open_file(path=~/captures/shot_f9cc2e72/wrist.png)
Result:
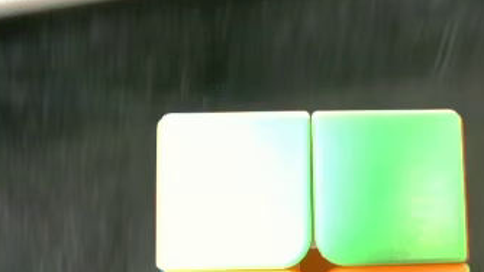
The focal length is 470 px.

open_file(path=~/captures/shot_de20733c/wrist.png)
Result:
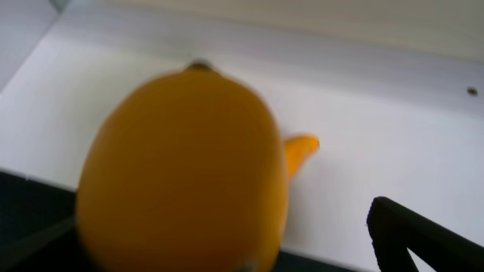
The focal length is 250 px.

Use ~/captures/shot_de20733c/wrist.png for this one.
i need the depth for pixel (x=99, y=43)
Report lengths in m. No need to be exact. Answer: about 0.25 m
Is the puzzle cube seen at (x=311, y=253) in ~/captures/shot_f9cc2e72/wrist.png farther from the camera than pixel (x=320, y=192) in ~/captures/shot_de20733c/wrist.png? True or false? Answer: false
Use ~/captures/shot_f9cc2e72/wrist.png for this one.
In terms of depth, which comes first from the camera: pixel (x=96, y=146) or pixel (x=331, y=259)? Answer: pixel (x=331, y=259)
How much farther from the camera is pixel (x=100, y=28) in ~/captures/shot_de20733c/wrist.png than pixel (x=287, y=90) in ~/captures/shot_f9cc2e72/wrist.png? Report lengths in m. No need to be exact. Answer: 0.04 m
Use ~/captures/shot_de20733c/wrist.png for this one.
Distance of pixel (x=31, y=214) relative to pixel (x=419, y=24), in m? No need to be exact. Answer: about 0.35 m
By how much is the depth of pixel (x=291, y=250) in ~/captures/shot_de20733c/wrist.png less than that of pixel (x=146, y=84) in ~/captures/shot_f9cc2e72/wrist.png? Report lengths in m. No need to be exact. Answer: 0.07 m
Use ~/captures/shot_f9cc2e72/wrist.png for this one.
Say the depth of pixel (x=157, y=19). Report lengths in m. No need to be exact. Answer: about 0.24 m
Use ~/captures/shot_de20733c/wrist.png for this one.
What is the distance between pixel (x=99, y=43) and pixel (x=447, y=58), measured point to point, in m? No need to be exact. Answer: about 0.35 m
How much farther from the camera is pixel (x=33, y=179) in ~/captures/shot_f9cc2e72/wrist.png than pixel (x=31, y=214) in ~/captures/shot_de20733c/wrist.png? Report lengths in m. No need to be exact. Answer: 0.05 m
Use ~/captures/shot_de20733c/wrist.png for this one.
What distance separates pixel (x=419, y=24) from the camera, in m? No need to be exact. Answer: about 0.21 m
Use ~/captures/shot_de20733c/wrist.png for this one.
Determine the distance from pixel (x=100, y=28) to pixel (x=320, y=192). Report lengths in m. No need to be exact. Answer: about 0.28 m
